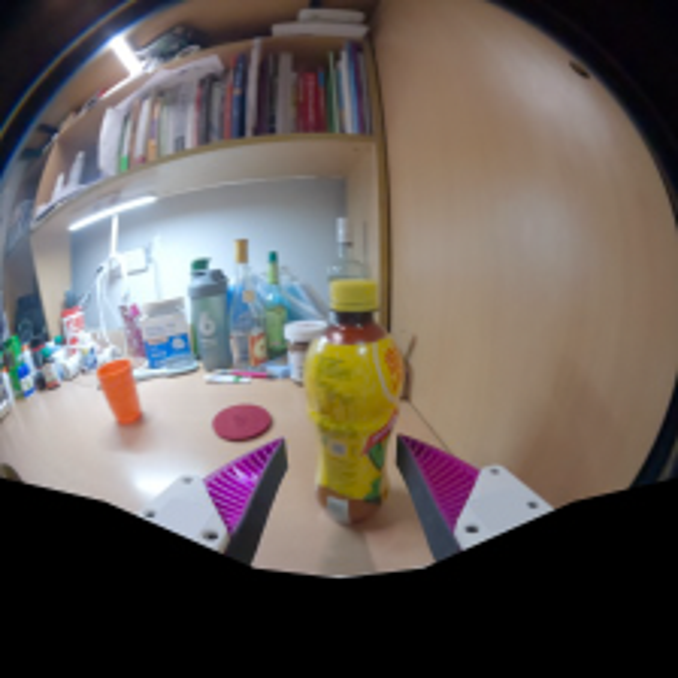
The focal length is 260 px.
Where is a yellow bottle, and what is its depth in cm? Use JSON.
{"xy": [352, 373], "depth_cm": 15.1}
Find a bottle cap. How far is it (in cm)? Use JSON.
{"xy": [355, 295], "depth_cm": 16.0}
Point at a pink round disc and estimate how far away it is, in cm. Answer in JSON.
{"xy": [240, 422], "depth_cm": 35.4}
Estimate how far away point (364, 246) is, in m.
0.544
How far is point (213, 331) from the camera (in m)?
0.512
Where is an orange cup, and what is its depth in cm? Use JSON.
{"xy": [116, 376], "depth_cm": 29.0}
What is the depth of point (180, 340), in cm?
56.1
